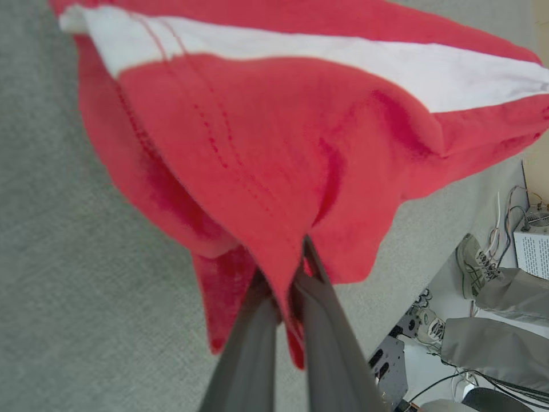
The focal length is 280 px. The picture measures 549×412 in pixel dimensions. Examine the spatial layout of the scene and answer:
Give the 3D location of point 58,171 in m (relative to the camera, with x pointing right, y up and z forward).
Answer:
(-0.087, 0.014, 0.112)

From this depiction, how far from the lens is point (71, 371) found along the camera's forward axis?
11.5 cm

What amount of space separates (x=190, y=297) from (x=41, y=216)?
0.070m

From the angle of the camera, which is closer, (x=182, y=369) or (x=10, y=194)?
(x=10, y=194)

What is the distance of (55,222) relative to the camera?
0.112 meters

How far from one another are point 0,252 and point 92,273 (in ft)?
0.107

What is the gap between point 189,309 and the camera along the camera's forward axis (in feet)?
0.447

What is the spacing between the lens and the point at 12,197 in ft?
0.347

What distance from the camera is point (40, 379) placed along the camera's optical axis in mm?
110

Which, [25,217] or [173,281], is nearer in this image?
[25,217]

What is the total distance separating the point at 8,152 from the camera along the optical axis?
0.105 metres

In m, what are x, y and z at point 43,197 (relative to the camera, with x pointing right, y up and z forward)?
(-0.091, 0.003, 0.110)

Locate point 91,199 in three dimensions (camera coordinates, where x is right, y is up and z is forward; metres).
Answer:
(-0.076, 0.003, 0.117)

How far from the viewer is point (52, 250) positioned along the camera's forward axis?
0.366 ft

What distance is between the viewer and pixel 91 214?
11.7cm

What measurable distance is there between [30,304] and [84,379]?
3.9 centimetres

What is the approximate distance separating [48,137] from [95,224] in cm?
3.9

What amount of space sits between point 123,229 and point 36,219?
0.031m

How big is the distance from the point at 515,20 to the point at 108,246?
0.498 m

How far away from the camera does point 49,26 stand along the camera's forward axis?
0.111m

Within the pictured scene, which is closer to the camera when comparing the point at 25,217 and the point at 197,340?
the point at 25,217
